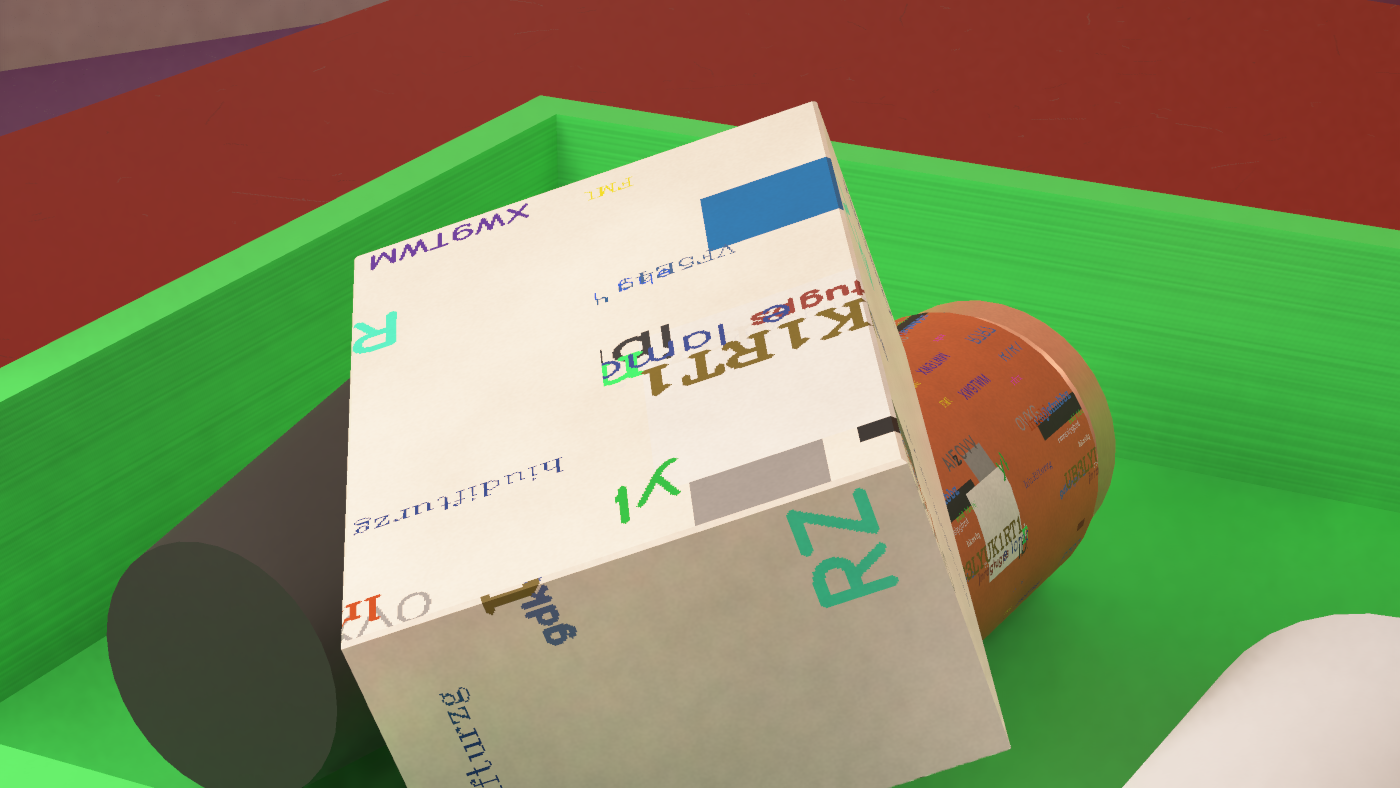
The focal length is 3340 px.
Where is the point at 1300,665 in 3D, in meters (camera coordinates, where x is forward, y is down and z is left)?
(0.579, 0.047, -0.104)

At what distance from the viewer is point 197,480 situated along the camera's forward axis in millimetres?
830

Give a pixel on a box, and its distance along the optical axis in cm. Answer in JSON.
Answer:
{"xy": [654, 492], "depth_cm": 57.0}

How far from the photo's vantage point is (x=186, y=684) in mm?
702

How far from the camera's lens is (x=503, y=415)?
0.610 metres

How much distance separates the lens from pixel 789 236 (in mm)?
632

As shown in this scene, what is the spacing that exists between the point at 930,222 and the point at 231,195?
12.19 inches

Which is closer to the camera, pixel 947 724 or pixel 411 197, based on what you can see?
pixel 947 724

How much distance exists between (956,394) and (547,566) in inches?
8.66

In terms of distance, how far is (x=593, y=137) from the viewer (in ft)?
3.119

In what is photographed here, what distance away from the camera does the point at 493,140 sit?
93.2 cm

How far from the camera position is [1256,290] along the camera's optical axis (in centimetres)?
86.6

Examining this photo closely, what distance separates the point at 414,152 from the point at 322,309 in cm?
30.5

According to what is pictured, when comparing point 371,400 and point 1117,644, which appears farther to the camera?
point 1117,644

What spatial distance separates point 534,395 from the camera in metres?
0.613

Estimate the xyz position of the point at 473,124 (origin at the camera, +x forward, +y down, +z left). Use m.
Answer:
(1.194, -0.096, 0.081)

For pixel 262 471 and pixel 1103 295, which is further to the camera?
pixel 1103 295

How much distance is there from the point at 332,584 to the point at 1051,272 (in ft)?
0.910
